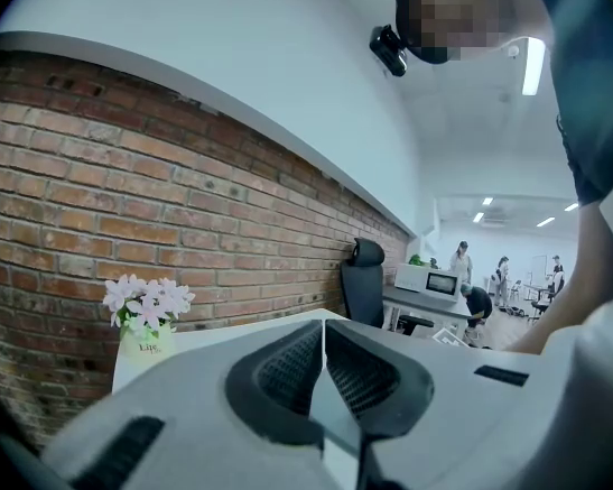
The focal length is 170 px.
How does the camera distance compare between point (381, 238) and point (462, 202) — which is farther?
point (462, 202)

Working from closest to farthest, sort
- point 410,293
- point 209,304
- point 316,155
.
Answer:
point 209,304, point 316,155, point 410,293

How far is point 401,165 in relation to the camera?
146.9 cm

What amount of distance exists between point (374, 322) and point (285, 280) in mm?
712

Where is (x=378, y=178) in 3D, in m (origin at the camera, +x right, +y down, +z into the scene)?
(0.487, -0.453, 1.039)

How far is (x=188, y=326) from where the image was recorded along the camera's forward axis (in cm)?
47.0

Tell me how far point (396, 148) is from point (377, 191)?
2.354 feet

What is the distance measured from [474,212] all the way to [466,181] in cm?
355.3

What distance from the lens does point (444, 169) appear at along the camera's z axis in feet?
6.722

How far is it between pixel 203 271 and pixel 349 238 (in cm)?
85.6

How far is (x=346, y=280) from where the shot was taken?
90.5 cm

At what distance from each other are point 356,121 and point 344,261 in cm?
81.8

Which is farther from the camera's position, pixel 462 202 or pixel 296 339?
pixel 462 202

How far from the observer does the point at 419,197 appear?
7.547 feet

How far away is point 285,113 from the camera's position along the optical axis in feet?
1.578

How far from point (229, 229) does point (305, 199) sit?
384 mm

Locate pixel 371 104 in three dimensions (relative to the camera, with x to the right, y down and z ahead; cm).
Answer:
(44.9, -100.3, 92.7)

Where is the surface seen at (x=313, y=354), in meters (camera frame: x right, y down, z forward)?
(0.003, 0.070, 0.097)

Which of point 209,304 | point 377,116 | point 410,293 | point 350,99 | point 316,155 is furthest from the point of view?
point 410,293

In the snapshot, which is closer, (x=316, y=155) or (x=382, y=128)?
(x=316, y=155)

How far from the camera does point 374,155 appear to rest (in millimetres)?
991

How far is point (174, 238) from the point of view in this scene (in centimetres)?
43.2

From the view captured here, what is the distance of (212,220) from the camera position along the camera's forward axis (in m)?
0.508
